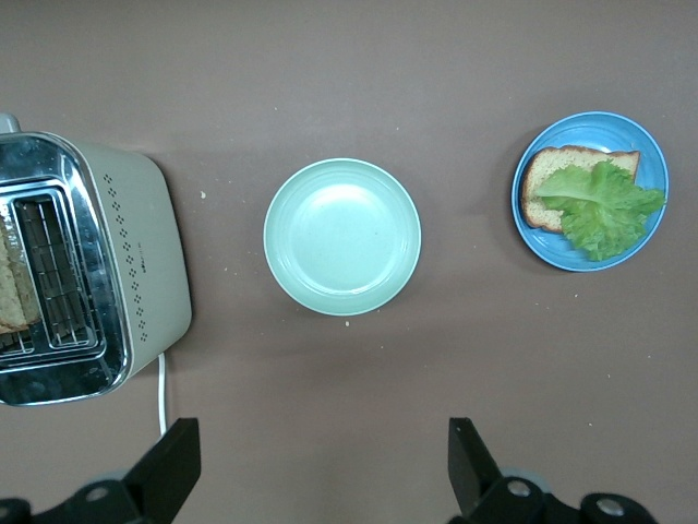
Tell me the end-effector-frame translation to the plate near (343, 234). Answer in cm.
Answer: 0.3 centimetres left, 7.0 centimetres up, 39.3 centimetres forward
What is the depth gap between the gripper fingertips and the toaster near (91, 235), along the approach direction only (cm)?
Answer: 21.5 centimetres
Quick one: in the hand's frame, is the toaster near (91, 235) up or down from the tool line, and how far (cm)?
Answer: 7.2 centimetres up
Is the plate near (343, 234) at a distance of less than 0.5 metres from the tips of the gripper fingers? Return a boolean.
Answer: True
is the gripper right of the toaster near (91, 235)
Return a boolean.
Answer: True
